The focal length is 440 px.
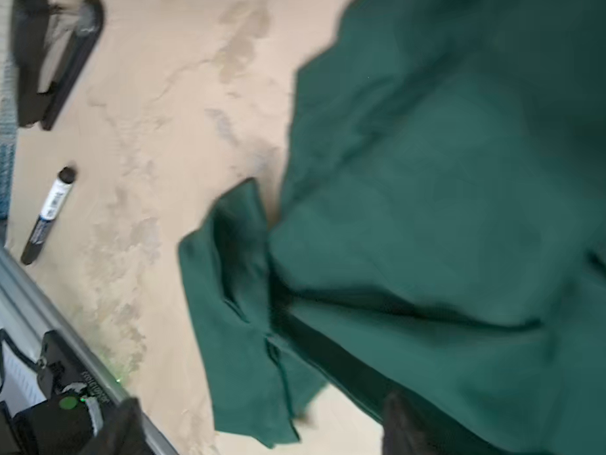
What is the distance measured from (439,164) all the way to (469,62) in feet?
0.139

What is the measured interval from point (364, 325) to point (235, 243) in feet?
0.308

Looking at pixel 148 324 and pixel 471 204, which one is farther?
pixel 148 324

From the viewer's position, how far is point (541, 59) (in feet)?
0.567

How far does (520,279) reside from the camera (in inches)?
7.29

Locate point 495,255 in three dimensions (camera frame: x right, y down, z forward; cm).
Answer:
(7.7, 0.9, 19.1)

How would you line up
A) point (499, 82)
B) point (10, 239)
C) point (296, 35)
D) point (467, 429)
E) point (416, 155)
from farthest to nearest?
1. point (10, 239)
2. point (296, 35)
3. point (467, 429)
4. point (416, 155)
5. point (499, 82)

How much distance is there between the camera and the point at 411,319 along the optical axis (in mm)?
230

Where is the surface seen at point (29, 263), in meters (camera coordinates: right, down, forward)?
(-0.321, 0.039, 0.497)

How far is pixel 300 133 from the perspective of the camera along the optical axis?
0.893 feet

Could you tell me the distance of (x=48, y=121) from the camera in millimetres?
439

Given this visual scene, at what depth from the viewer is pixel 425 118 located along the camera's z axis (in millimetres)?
202

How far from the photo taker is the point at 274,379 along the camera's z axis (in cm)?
30.0

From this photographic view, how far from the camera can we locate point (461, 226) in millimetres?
201

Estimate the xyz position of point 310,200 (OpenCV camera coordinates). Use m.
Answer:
(0.003, -0.016, 0.261)

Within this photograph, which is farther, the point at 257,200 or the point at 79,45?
the point at 79,45

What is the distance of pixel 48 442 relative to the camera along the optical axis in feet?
1.264

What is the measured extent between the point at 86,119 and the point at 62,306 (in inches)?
7.73

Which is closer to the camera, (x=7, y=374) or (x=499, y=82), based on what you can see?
(x=499, y=82)

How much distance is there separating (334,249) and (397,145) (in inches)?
2.83

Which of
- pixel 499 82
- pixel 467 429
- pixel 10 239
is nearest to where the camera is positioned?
pixel 499 82

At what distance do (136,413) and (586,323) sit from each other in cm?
17.8

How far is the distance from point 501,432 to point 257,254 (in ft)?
0.490
